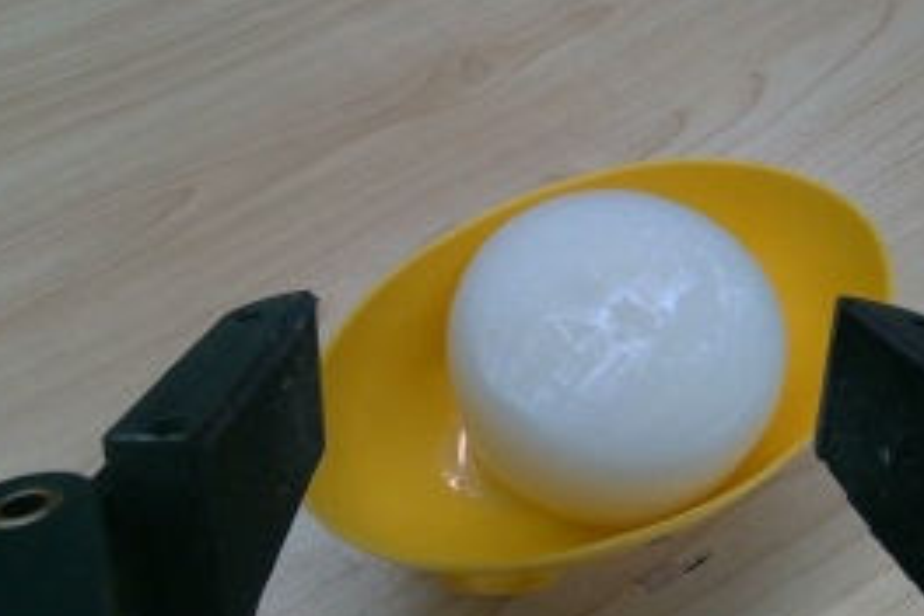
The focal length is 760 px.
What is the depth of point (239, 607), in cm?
7.2
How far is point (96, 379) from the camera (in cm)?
21.0
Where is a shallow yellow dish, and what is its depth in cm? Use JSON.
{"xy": [407, 498], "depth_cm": 15.5}
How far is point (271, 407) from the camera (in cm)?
8.1
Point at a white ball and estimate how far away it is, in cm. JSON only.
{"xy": [617, 327], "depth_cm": 13.8}
